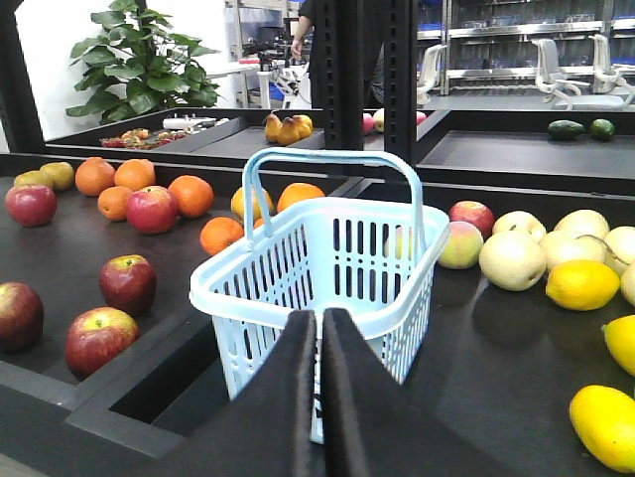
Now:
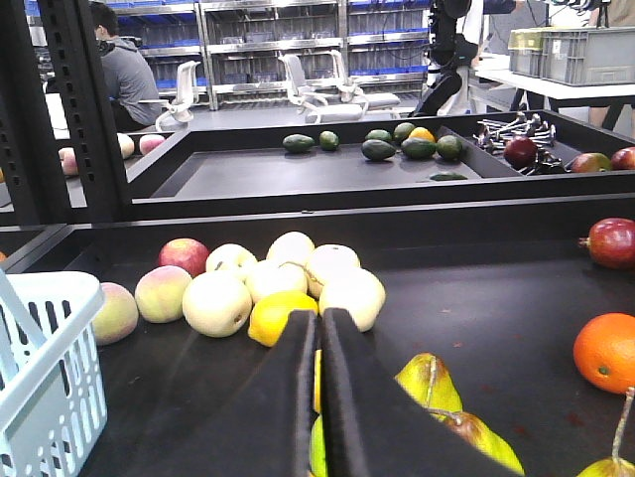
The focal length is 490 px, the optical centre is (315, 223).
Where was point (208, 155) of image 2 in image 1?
[465, 134]
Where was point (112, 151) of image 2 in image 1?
[411, 119]
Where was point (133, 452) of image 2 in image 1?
[451, 358]
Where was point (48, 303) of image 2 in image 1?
[396, 227]
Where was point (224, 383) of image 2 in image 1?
[522, 328]
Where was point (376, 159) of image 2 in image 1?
out of view
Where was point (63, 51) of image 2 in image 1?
[395, 29]
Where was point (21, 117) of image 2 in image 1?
[345, 85]
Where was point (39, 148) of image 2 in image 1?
[352, 113]
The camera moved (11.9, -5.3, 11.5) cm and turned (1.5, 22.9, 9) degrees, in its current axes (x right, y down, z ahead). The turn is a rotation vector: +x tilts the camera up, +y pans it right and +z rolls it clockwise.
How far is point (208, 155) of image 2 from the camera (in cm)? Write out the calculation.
Match in image 1: (465, 134)
Lens distortion: small
With the camera's turn undone = (465, 134) rotated by (-1.5, -22.9, -9) degrees = (251, 144)
Parallax in x = 251 − 208 = 43 px
Pixels from centre = 251 − 315 = -64 px
Depth = (focal length × move right − pixels from centre × move ahead) ÷ parallax = (490 × 11.9 − (-64) × 11.5) ÷ 43 = (5831 − (-736)) ÷ 43 = 6567 ÷ 43 = 152.7 cm
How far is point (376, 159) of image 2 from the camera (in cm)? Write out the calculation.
Match in image 1: out of view, so can't triangulate
Estimated depth ≈ 138.9 cm
